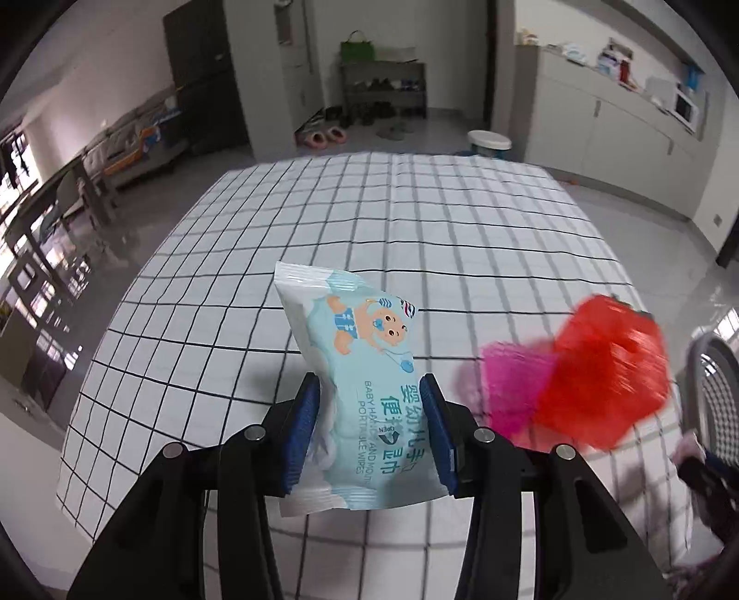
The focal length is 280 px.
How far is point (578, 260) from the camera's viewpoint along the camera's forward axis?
0.280m

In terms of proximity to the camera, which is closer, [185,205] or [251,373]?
[251,373]

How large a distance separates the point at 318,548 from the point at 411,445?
0.390 ft

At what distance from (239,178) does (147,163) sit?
2578 millimetres

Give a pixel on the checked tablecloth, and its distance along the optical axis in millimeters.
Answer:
(415,240), 310 millimeters

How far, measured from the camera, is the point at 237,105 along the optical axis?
1.846 metres

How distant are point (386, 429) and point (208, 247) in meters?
0.358

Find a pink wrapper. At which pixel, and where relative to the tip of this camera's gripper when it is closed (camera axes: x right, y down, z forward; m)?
[512, 388], offset (0.102, 0.022, 0.048)

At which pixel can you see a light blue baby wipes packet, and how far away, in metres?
(364,397), 0.093 metres

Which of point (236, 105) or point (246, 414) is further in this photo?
point (236, 105)

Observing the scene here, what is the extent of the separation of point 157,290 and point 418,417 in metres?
0.360

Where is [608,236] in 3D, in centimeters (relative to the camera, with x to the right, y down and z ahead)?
(120.9, -36.8, 102.0)

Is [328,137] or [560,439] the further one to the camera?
[328,137]

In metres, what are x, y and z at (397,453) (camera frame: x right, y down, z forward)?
(0.010, 0.052, 0.092)

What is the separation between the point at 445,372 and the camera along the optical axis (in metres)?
0.209

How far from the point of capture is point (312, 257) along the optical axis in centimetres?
30.1

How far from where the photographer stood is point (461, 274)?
273 mm

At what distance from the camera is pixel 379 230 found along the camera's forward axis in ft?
1.064

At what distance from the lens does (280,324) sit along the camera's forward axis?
9.75 inches

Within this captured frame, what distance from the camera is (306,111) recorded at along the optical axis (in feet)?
6.176
